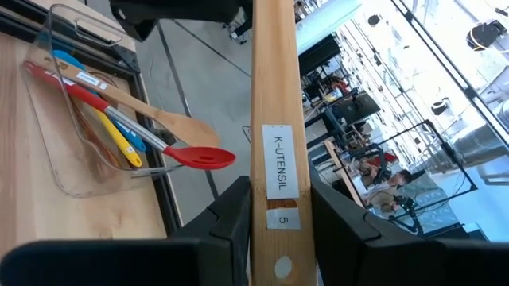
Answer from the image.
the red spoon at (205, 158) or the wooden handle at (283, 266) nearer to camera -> wooden handle
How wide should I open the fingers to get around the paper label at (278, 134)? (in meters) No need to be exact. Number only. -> 0.01
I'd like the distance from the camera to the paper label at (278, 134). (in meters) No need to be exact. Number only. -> 0.10
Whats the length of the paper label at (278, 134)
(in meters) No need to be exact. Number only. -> 0.03
